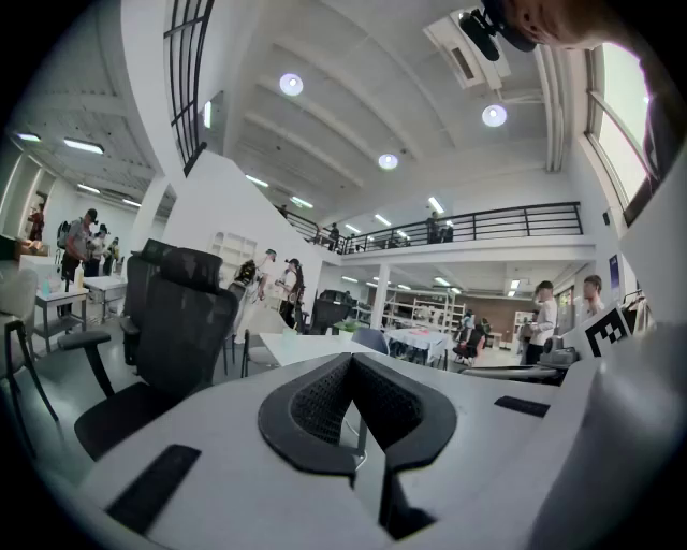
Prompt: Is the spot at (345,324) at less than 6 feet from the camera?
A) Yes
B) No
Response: A

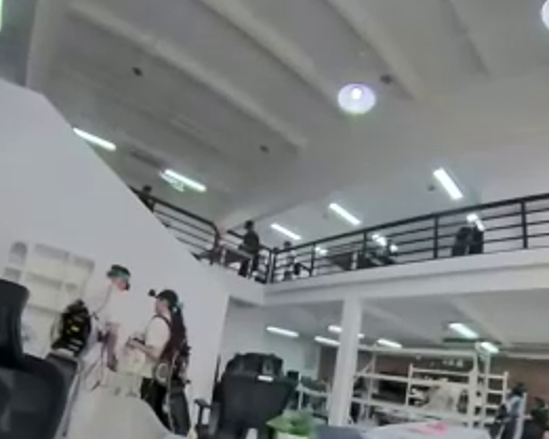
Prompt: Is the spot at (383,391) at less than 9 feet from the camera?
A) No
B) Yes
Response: A

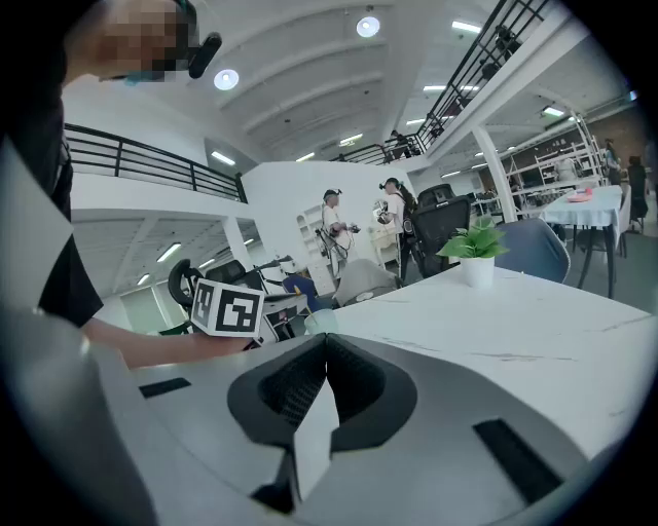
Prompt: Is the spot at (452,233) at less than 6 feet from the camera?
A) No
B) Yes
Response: B

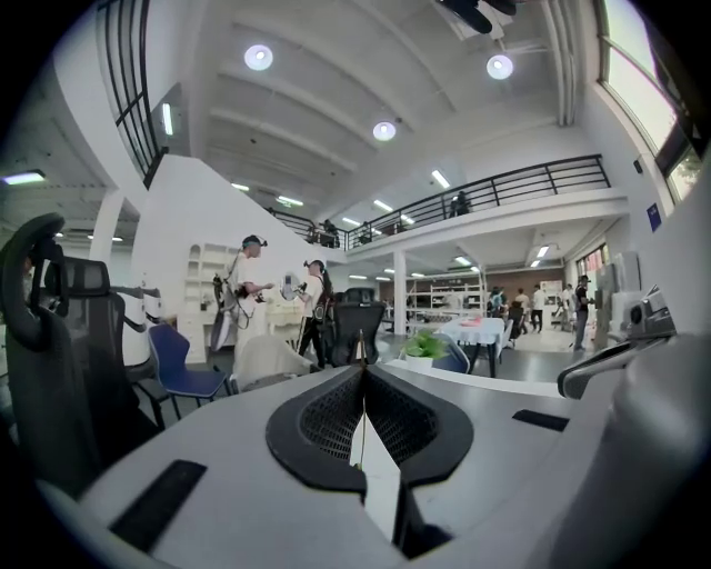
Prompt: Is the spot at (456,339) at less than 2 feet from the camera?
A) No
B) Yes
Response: A

